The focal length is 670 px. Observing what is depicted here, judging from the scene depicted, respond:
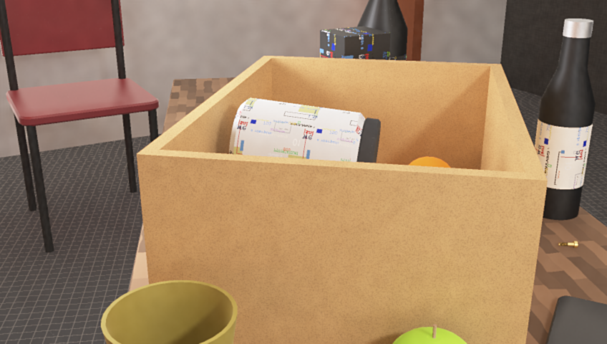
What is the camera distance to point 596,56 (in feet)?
12.222

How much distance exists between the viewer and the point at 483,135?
849 millimetres

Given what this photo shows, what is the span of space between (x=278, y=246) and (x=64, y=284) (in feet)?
5.467

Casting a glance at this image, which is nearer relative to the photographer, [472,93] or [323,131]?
[323,131]

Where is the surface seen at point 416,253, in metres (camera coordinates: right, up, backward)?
(0.083, -0.060, -0.497)

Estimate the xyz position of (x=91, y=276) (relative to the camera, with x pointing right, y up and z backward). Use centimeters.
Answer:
(-64.9, -31.9, -205.5)

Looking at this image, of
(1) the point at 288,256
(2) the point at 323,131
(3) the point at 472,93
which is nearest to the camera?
(1) the point at 288,256

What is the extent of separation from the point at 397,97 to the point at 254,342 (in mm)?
413

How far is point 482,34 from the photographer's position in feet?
13.878

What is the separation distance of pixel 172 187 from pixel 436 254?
206 millimetres

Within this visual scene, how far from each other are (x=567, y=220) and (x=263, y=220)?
45.2 centimetres

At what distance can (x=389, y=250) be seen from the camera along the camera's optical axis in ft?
1.643

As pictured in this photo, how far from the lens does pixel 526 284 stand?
0.489 m

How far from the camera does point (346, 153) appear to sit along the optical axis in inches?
24.00

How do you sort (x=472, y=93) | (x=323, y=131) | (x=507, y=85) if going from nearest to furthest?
(x=323, y=131)
(x=507, y=85)
(x=472, y=93)

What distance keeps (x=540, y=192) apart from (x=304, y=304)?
0.198 meters

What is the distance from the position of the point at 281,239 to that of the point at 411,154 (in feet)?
1.314

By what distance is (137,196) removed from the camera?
264.9 centimetres

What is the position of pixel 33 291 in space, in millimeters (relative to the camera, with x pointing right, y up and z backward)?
(-793, -350, -1972)

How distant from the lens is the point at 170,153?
51.4 cm

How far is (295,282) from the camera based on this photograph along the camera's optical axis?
52.6 cm

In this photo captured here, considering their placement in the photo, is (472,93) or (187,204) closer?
(187,204)

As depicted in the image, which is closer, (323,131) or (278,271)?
(278,271)
